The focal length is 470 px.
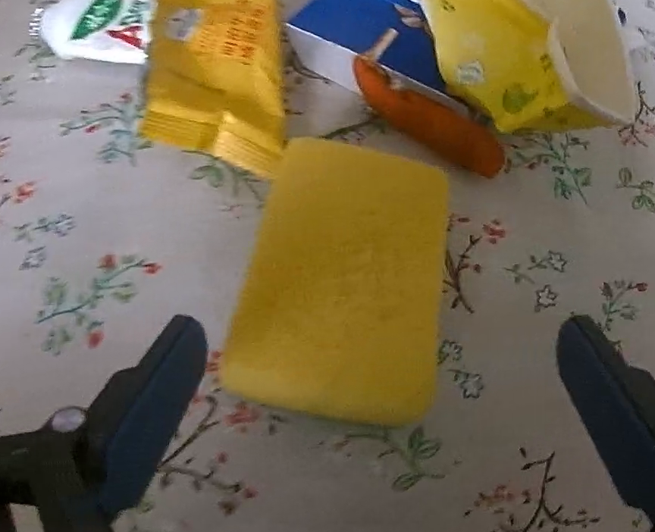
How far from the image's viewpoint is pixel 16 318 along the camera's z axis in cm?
14.9

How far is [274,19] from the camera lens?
17.9cm

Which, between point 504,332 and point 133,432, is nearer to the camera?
point 133,432

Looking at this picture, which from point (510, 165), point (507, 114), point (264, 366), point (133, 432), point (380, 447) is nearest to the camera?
point (133, 432)

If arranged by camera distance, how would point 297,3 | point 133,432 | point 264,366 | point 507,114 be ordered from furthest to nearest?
1. point 297,3
2. point 507,114
3. point 264,366
4. point 133,432

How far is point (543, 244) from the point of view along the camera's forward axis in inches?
6.98

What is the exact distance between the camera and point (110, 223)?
16.8 centimetres

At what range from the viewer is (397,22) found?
19.4cm

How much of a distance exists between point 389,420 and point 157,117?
0.119 metres

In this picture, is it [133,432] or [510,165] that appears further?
[510,165]

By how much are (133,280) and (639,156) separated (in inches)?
9.57

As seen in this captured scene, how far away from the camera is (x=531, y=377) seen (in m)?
0.156

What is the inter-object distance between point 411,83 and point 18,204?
0.175m

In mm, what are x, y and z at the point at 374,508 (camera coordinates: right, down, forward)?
(13, 79, 136)

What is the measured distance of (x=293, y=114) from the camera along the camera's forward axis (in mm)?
193

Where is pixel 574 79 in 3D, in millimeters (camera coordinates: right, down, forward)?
(83, -62, 133)

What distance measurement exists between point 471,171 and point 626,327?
0.095 metres

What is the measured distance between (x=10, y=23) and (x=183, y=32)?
15.2 centimetres

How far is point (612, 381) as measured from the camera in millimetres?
78

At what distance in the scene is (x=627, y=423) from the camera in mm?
70

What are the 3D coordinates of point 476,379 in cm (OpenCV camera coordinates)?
(5.1, 4.1, 15.5)

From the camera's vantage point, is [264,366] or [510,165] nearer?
[264,366]

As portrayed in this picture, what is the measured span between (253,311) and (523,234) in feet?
0.377
